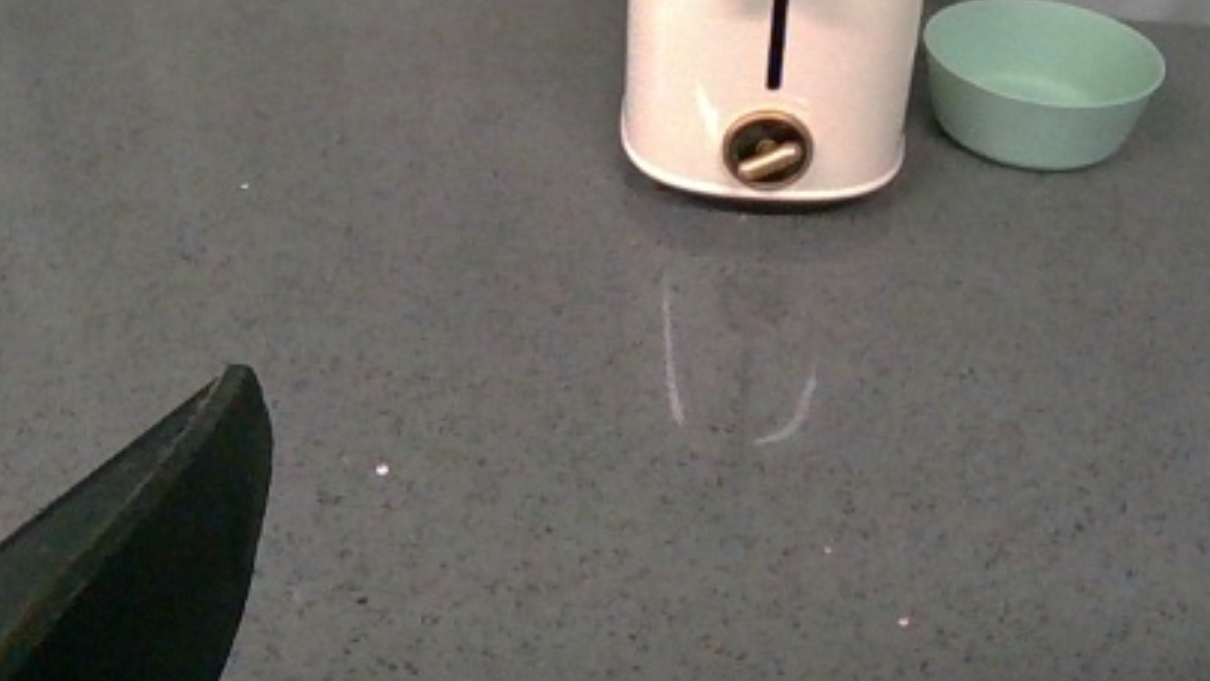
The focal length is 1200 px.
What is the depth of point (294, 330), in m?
0.49
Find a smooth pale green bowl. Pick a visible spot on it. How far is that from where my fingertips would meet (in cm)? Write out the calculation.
Where the fingertips would meet: at (731, 417), depth ≈ 10.2 cm
Smooth pale green bowl: at (1041, 112), depth ≈ 57.0 cm
Forward = object depth - fingertip depth = 57.0 - 10.2 = 46.8 cm
Right of the fingertips ≈ 18.9 cm
Down from the fingertips ≈ -4.7 cm
Straight-line distance = √(forward² + right² + down²) = √(46.8² + 18.9² + (-4.7)²) = 50.7 cm
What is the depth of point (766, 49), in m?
0.50
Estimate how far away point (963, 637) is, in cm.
36.6
